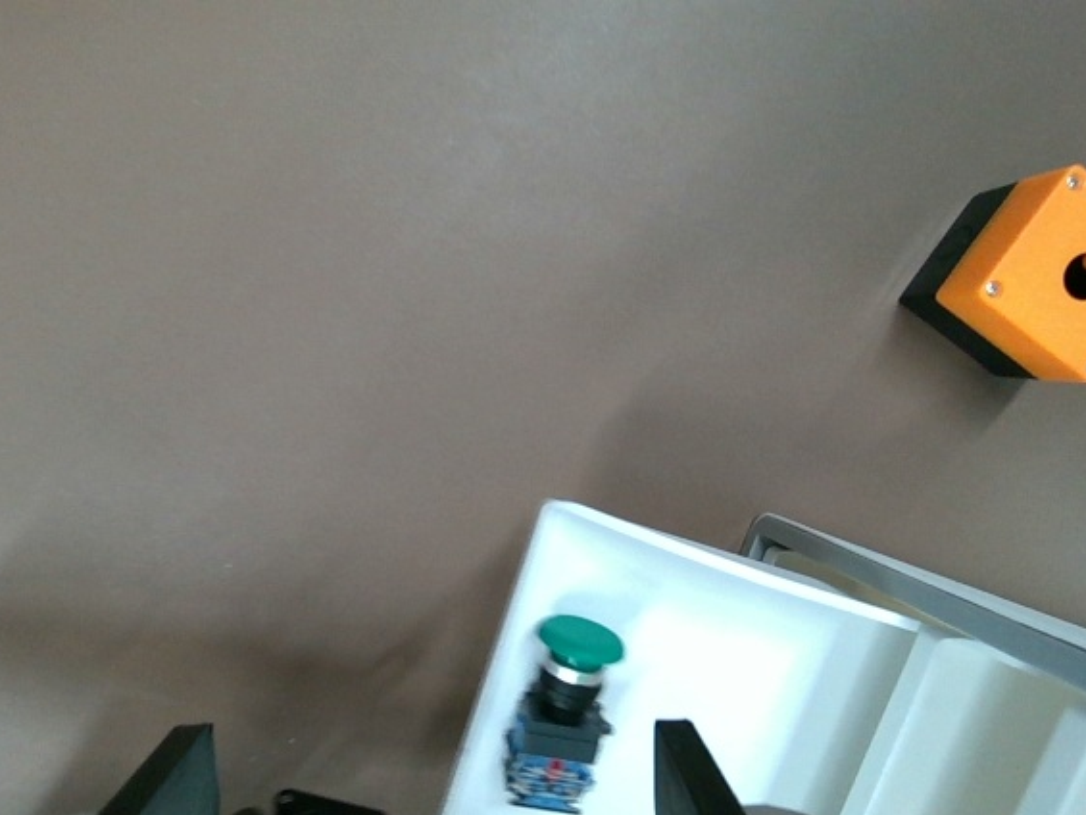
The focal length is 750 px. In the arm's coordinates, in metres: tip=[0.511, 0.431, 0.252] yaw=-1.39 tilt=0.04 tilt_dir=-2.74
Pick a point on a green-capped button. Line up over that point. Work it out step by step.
Green-capped button: at (579, 642)
Spot straight below the gripper: (454, 500)
Error right in the picture ≈ 0.053 m
Error up in the picture ≈ -0.037 m
Picture right, in the arm's axes = (cos(yaw), sin(yaw)) = (cos(-1.39), sin(-1.39)) = (0.180, -0.984)
Picture up, in the arm's axes = (-sin(yaw), cos(yaw)) = (0.984, 0.180)
Move = error right × picture right + error up × picture up = 0.053 × (0.180, -0.984) + (-0.037) × (0.984, 0.180) = (-0.027, -0.059) m
Goal = tip + move = (0.511, 0.431) + (-0.027, -0.059) = (0.484, 0.372) m
Distance to move = √((-0.027)² + (-0.059)²) = 0.065 m
Lined up before the move (within 0.02 m)? 0.065 ≥ 0.02, so no
